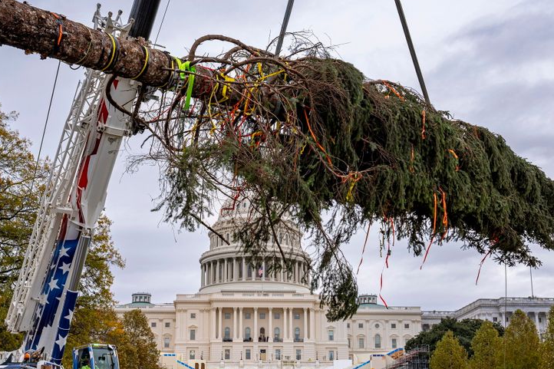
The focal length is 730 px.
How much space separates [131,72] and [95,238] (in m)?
27.2

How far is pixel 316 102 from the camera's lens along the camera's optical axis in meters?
8.04

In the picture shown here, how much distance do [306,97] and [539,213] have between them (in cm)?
469

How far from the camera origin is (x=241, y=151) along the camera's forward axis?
24.4 ft

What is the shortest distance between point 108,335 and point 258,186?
31.0m

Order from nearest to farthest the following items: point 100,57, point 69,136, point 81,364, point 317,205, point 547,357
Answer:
point 100,57, point 317,205, point 69,136, point 81,364, point 547,357

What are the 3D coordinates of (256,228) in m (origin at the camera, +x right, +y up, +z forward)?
(-0.25, -0.55, 8.92)

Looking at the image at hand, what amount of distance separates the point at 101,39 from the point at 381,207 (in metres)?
3.68

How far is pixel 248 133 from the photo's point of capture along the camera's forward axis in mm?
7858

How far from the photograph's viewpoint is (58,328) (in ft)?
44.3

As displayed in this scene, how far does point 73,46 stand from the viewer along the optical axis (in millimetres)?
6637

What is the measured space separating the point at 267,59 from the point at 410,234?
3.44m

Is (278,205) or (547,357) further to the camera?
(547,357)

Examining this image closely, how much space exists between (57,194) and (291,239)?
5778 mm

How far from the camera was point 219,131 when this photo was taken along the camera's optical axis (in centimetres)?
759

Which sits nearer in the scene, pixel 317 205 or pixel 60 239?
pixel 317 205

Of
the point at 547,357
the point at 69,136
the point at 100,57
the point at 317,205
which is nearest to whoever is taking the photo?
the point at 100,57

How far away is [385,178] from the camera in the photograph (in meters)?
8.34

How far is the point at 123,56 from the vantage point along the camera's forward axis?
706 cm

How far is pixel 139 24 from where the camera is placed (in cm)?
905

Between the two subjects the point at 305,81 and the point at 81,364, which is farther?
the point at 81,364

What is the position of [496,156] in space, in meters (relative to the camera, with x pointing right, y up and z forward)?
(3.10, 0.39, 10.19)

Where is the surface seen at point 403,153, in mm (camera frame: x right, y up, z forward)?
(1541, 382, 8792)
